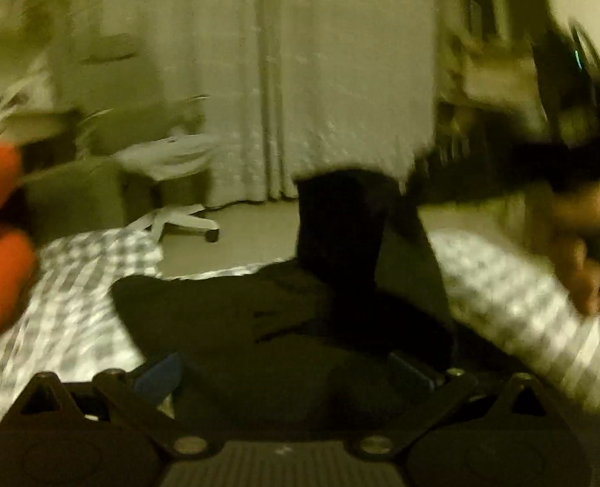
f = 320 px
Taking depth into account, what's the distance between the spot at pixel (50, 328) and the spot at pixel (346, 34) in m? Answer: 1.920 m
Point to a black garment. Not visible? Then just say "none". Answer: (243, 317)
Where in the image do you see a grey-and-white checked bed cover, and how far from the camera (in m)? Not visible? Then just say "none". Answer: (74, 317), 0.265 m
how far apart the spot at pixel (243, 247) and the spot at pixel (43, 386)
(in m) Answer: 1.238 m
